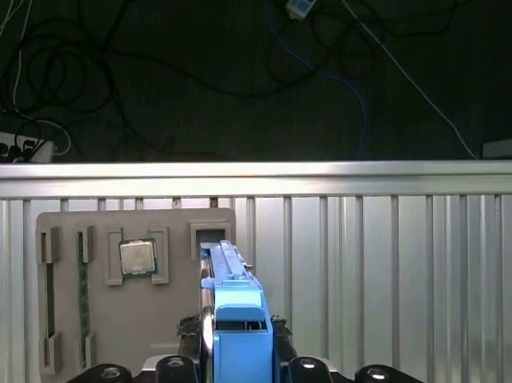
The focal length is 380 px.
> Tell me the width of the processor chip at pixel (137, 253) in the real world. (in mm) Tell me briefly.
For the processor chip at pixel (137, 253), the width is 35 mm.
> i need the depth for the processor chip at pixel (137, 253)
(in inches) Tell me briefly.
From the viewpoint of this photo, the processor chip at pixel (137, 253) is 15.1 in away.
